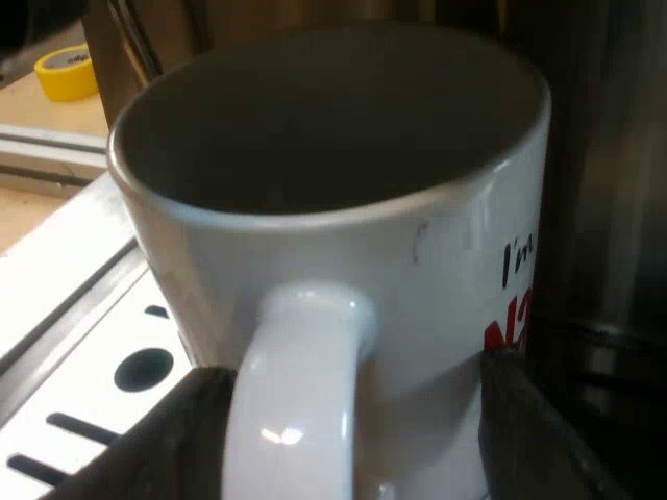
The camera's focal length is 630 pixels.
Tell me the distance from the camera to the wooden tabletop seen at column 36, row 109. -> Estimated at 51.6 cm.
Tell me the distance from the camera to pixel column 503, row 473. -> Estimated at 11.2 cm.
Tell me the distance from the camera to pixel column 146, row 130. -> Estimated at 14.5 cm.
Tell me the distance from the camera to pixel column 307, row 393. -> Estimated at 9.0 cm.
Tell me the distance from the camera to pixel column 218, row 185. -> Estimated at 17.1 cm.
